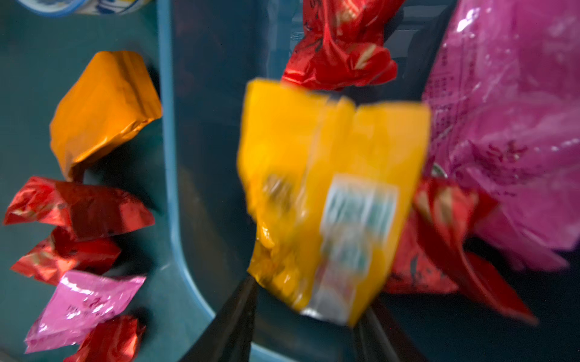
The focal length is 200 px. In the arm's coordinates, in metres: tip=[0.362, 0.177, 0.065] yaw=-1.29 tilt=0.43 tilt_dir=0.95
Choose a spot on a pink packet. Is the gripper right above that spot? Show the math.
Pink packet: at (508, 125)
Going straight down, the gripper lands at: (313, 243)
Error right in the image ≈ 0.077 m
Error up in the image ≈ 0.071 m
Image right, in the arm's axes = (cos(yaw), sin(yaw)) = (cos(-1.29), sin(-1.29)) = (0.277, -0.961)
Image up, in the arm's axes = (-sin(yaw), cos(yaw)) = (0.961, 0.277)
Move = error right × image right + error up × image up = 0.077 × (0.277, -0.961) + 0.071 × (0.961, 0.277) = (0.090, -0.054) m
Goal = tip + move = (0.362, 0.177) + (0.090, -0.054) = (0.452, 0.123) m
Distance to move = √(0.090² + (-0.054)²) = 0.105 m
Lined up (within 0.02 m)? 0.105 ≥ 0.02, so no
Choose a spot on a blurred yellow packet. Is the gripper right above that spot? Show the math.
Blurred yellow packet: at (330, 188)
Going straight down, the gripper lands at: (313, 243)
Error right in the image ≈ 0.018 m
Error up in the image ≈ 0.051 m
Image right, in the arm's axes = (cos(yaw), sin(yaw)) = (cos(-1.29), sin(-1.29)) = (0.277, -0.961)
Image up, in the arm's axes = (-sin(yaw), cos(yaw)) = (0.961, 0.277)
Move = error right × image right + error up × image up = 0.018 × (0.277, -0.961) + 0.051 × (0.961, 0.277) = (0.054, -0.003) m
Goal = tip + move = (0.362, 0.177) + (0.054, -0.003) = (0.416, 0.174) m
Distance to move = √(0.054² + (-0.003)²) = 0.054 m
Lined up (within 0.02 m)? 0.054 ≥ 0.02, so no
